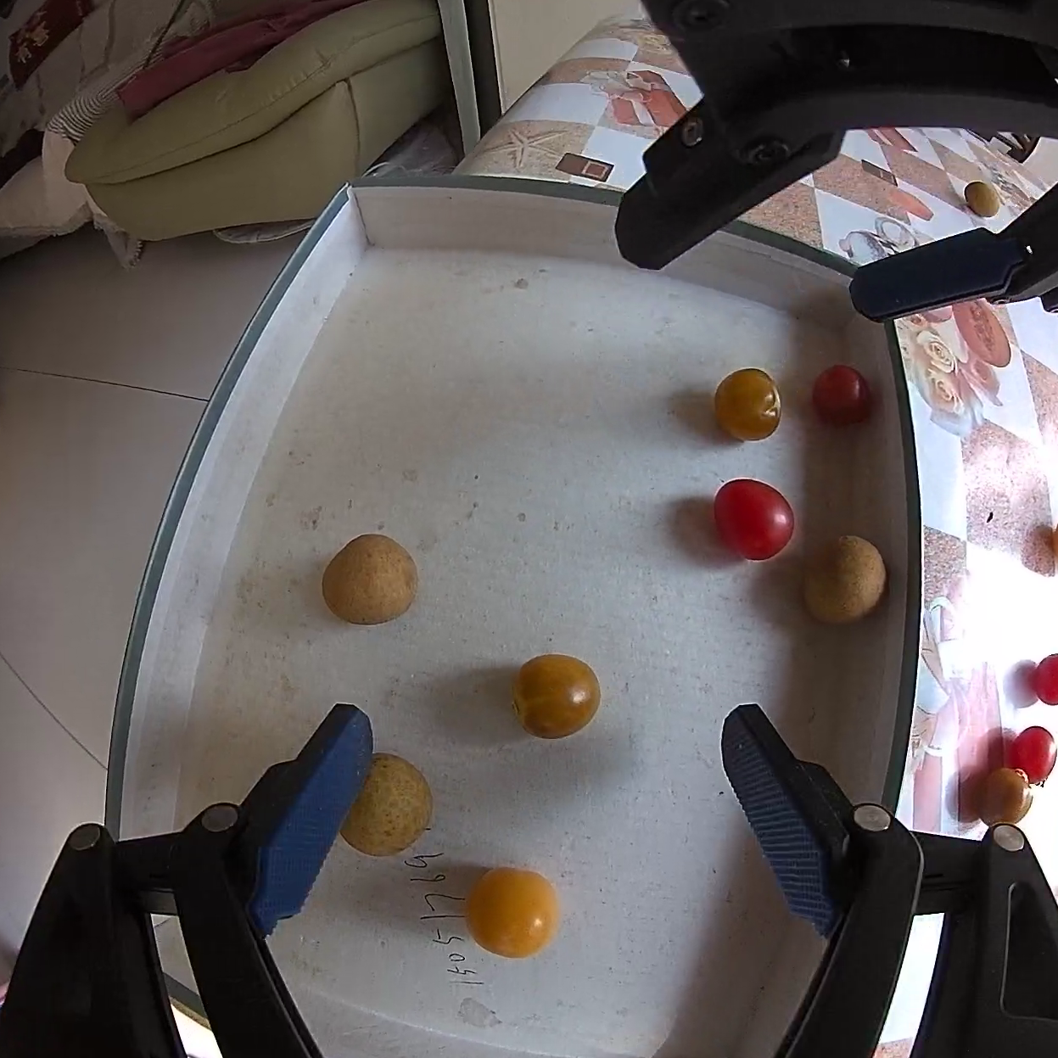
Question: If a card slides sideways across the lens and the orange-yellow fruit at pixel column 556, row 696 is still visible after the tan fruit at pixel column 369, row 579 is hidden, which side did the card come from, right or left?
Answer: Left.

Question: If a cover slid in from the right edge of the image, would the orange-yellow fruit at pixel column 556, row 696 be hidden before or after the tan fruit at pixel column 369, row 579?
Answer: Before.

